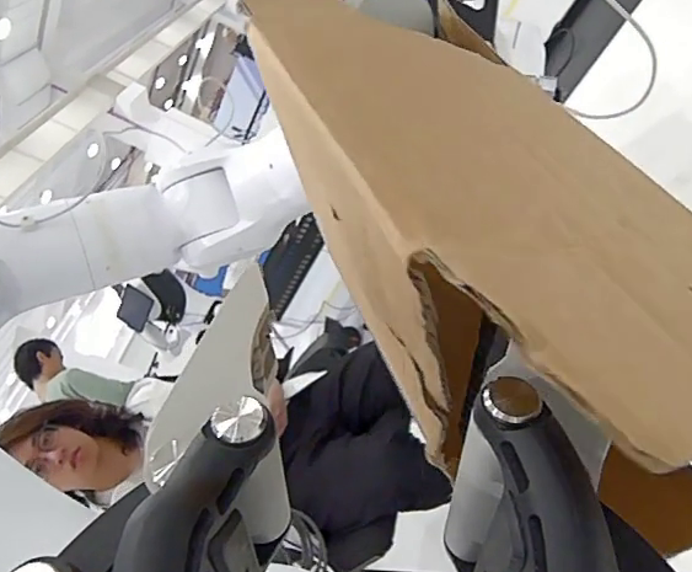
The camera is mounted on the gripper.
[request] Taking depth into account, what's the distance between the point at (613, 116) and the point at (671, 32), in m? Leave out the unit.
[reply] 0.082
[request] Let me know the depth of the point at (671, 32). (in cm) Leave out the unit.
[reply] 45.9
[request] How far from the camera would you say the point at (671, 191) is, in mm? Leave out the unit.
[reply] 387
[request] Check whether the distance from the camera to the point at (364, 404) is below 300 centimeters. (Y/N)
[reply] Y
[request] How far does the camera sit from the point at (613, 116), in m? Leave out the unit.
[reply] 0.499
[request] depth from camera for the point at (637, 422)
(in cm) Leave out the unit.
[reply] 7.2
